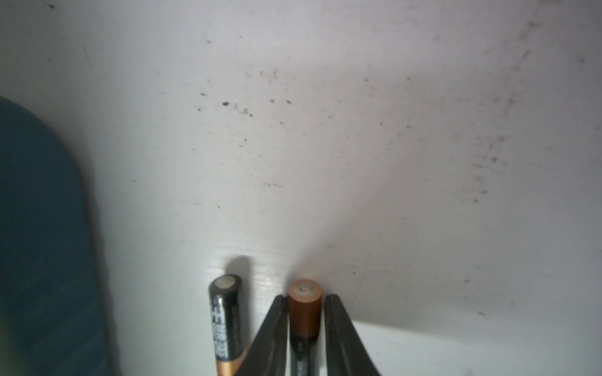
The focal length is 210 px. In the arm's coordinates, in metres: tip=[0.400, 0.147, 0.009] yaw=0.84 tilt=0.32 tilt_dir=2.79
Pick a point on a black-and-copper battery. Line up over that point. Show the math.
Black-and-copper battery: at (229, 338)
Where the gripper would land: (302, 307)
Error right in the picture ≈ -0.031 m
Error up in the picture ≈ -0.010 m
Picture right, in the arm's axes = (cos(yaw), sin(yaw)) = (cos(0.84), sin(0.84)) = (0.667, 0.745)
Picture up, in the arm's axes = (-sin(yaw), cos(yaw)) = (-0.745, 0.667)
Move = error right × picture right + error up × picture up = -0.031 × (0.667, 0.745) + (-0.010) × (-0.745, 0.667) = (-0.013, -0.030) m
Goal = tip + move = (0.400, 0.147) + (-0.013, -0.030) = (0.387, 0.117) m
Length of the move = √((-0.013)² + (-0.030)²) = 0.033 m
Lined up already (within 0.02 m)? 0.033 ≥ 0.02, so no
